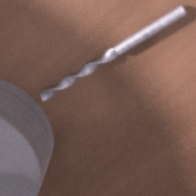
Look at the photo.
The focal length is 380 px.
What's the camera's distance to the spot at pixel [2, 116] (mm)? The camera is 102 mm from the spot at pixel [2, 116].
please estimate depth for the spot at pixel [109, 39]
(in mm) Estimated at 107 mm.
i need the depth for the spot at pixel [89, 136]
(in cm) It's about 12.3 cm away.
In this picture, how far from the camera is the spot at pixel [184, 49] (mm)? It's 106 mm away.
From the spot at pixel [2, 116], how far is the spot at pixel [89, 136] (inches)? 1.2 in
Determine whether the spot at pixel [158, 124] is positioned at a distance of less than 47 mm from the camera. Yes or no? No
